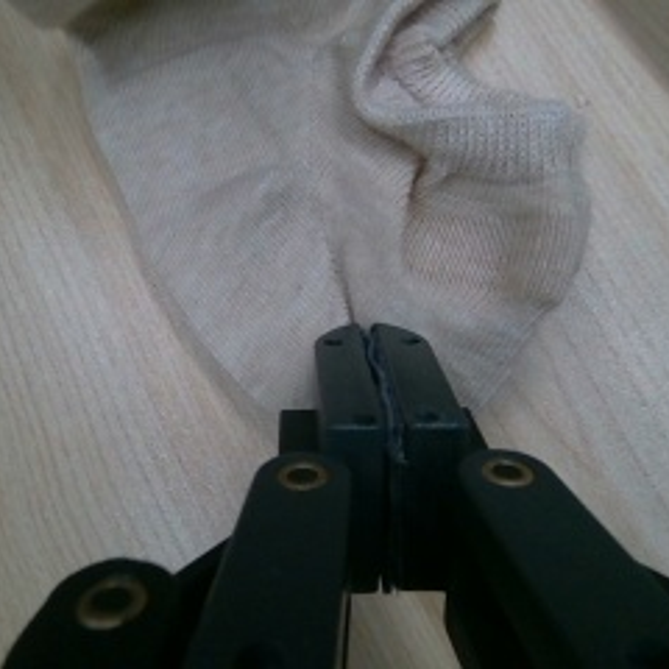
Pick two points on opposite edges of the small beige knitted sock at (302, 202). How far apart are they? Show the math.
Real size ≈ 8.7 cm
Endpoints: (128, 207), (582, 194)
Apparent size = √((582 − 128)² + (207 − 194)²) = 454 px
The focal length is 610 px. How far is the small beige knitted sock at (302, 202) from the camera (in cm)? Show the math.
Depth = focal length × real size / apparent size = 610 × 8.7 / 454 = 11.7 cm
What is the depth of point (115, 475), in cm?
11.5
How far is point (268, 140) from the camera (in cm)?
12.5
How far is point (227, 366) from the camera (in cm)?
11.7
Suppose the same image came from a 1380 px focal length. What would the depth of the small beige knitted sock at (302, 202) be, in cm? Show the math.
Depth = focal length × real size / apparent size = 1380 × 8.7 / 454 = 26.4 cm
